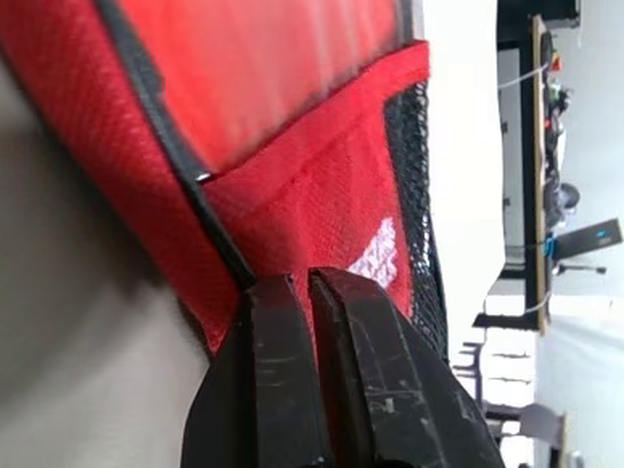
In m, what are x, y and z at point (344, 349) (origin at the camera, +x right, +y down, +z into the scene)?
(0.004, 0.014, 0.074)

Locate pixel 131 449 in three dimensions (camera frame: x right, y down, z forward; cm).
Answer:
(-3.1, 3.8, 10.6)

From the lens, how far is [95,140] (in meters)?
0.082

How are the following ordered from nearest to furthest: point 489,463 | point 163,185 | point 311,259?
point 489,463, point 163,185, point 311,259

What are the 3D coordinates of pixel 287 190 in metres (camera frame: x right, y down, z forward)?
(-0.004, -0.007, 0.110)

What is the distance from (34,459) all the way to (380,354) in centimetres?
5.3

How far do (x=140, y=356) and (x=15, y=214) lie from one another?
3.7 centimetres

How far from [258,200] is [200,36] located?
0.087ft

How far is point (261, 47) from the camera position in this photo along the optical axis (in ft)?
0.359

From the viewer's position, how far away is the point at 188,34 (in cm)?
9.0

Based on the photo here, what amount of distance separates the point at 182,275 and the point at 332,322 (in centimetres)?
2.6

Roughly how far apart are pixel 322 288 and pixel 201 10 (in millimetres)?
46

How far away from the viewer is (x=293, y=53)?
0.121 m

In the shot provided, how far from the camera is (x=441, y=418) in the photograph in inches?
2.59

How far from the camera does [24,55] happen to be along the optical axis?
76 mm

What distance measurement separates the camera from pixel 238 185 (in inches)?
3.72

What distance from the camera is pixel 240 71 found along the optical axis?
103mm

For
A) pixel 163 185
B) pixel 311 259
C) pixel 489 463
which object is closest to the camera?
pixel 489 463

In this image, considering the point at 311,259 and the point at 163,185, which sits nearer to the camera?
the point at 163,185

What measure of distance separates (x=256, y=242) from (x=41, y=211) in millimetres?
32

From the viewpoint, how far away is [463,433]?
6.5 centimetres

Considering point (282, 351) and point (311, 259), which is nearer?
point (282, 351)
